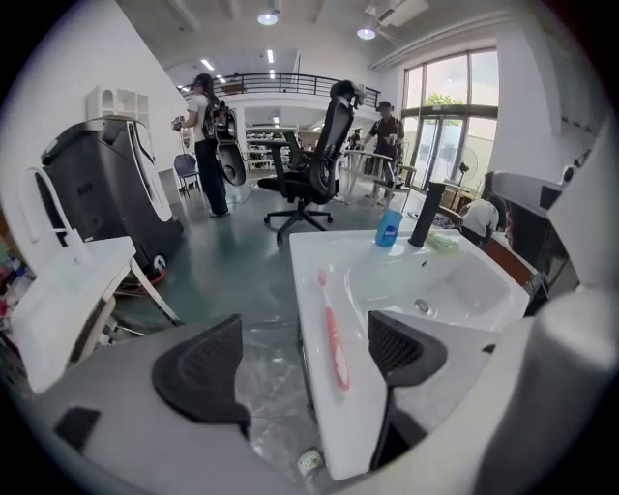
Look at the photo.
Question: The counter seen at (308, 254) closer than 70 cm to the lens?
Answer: yep

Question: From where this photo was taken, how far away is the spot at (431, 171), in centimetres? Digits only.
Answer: 327.8

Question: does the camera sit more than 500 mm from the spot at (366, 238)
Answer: nope

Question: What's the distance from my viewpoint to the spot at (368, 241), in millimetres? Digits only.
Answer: 357

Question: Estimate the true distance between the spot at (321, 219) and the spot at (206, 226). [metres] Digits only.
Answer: 1.226

